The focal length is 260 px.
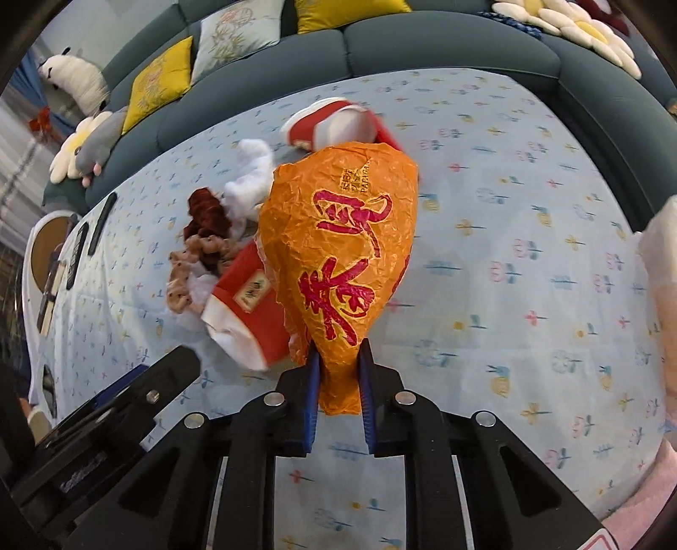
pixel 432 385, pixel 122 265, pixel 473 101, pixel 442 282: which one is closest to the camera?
pixel 432 385

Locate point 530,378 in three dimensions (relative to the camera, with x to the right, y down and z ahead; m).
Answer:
(0.120, 0.059, 0.126)

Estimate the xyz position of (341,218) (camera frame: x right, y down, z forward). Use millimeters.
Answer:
(1, -28, 111)

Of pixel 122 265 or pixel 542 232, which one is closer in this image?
pixel 542 232

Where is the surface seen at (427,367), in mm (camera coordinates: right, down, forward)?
(53, 50, 148)

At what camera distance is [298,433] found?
0.066 metres

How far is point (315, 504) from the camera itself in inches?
5.09

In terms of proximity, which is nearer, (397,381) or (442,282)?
(397,381)

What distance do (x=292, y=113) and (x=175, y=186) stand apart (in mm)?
197

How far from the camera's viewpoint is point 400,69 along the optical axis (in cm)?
51.4

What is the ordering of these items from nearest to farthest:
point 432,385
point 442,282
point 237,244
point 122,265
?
point 432,385
point 442,282
point 237,244
point 122,265

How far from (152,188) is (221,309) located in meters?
0.342

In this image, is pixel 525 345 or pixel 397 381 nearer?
pixel 397 381

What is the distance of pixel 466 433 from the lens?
0.065 meters

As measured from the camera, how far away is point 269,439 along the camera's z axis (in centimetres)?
6.3

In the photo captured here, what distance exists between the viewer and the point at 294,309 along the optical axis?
0.387 ft

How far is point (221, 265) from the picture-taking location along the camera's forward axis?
19.3cm

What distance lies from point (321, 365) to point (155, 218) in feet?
1.103

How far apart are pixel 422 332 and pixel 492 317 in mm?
48

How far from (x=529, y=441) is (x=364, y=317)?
0.450 ft

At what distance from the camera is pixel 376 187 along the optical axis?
4.55 inches

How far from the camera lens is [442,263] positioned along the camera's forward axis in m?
0.170

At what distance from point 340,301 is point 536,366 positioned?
0.134 meters
